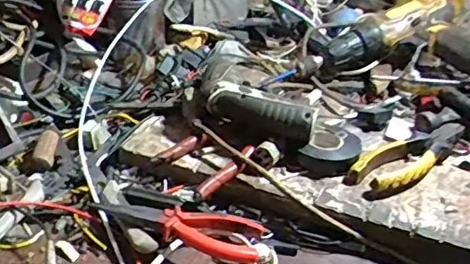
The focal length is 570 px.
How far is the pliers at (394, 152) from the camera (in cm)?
59.3
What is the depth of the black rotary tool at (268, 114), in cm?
59.3
